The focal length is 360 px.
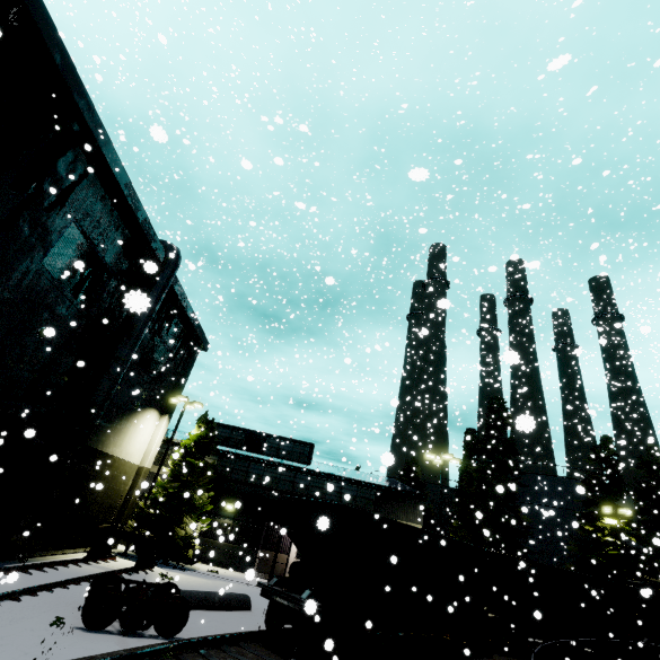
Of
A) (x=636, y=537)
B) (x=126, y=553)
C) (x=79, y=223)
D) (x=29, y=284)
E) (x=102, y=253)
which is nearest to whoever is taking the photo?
(x=29, y=284)

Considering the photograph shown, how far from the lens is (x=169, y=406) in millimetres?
28156

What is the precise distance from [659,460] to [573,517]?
9547 millimetres

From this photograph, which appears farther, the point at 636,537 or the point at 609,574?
the point at 636,537

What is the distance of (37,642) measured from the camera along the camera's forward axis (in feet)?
28.8

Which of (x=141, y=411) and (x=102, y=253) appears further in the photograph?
(x=141, y=411)

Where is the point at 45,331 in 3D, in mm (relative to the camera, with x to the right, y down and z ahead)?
(-4388, 8, 5546)

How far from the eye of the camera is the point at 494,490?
35.7m

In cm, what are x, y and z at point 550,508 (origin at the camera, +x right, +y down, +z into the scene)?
(2242, 1815, 3757)

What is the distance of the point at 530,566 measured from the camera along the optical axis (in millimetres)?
21195

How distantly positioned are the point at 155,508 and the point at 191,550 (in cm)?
380

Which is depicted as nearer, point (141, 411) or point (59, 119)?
point (59, 119)

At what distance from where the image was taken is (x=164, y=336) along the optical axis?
25.6 metres

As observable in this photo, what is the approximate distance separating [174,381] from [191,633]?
64.7 feet

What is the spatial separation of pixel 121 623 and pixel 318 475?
67.1 feet

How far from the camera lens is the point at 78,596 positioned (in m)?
12.7

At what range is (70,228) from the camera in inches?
606

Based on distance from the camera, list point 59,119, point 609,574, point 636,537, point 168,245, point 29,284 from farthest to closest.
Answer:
point 636,537 > point 609,574 > point 168,245 > point 29,284 > point 59,119

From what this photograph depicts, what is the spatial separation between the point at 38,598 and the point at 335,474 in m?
21.3

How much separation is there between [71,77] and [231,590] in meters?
24.3

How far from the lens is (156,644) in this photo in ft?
33.4

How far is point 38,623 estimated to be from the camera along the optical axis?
389 inches

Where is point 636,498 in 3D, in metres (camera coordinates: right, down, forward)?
(29.31, 16.02, 35.18)
